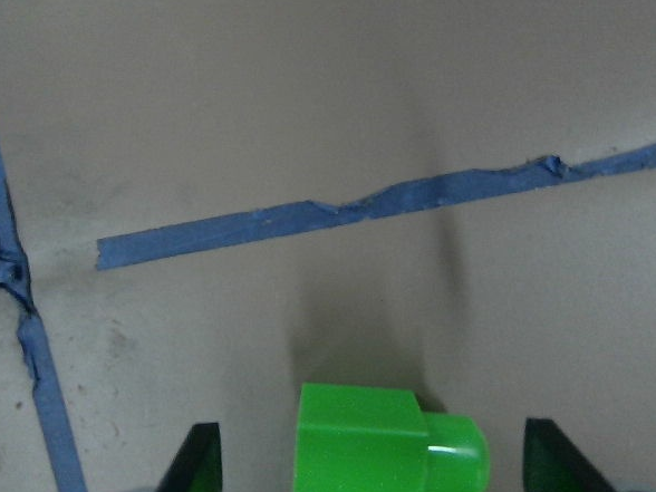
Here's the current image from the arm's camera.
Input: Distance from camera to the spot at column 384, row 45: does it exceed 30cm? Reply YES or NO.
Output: NO
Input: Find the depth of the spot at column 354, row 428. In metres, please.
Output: Looks like 0.146m.
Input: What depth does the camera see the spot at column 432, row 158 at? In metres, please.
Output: Roughly 0.167m.
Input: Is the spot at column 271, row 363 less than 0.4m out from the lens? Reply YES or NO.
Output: YES
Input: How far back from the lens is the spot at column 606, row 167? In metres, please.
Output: About 0.166m.
